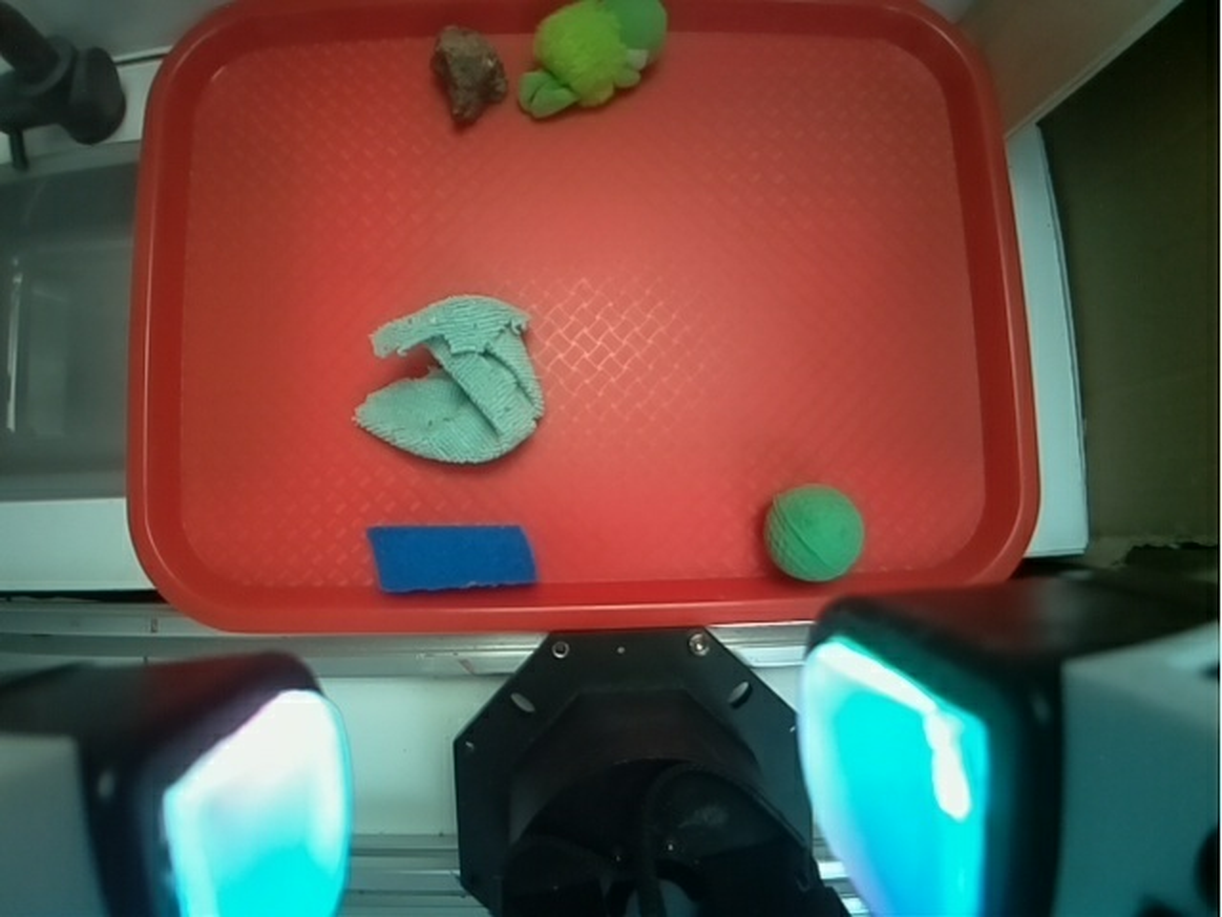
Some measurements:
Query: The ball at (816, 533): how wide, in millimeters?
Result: About 46 millimeters.
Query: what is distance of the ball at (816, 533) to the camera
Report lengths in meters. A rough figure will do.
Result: About 0.29 meters.
